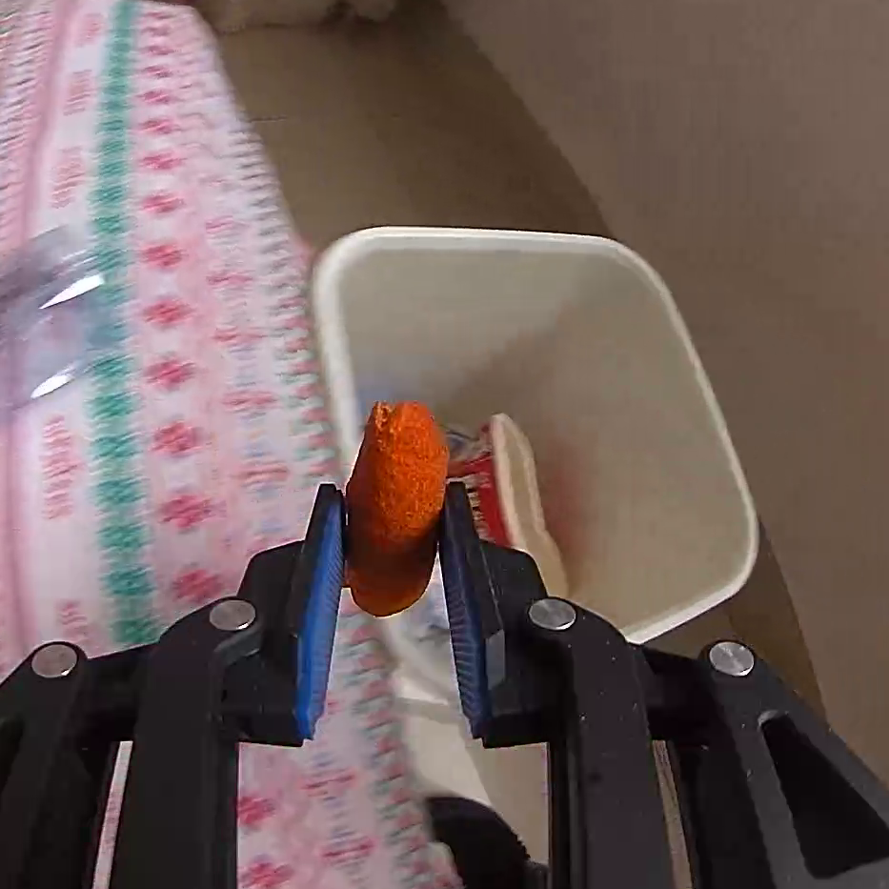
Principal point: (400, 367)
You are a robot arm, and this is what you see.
Query: Determine the 3D coordinates of the orange peel in the camera frame, defined as x right, y down, z forward, and express them in centimeters.
Result: (0.1, 2.8, 10.6)
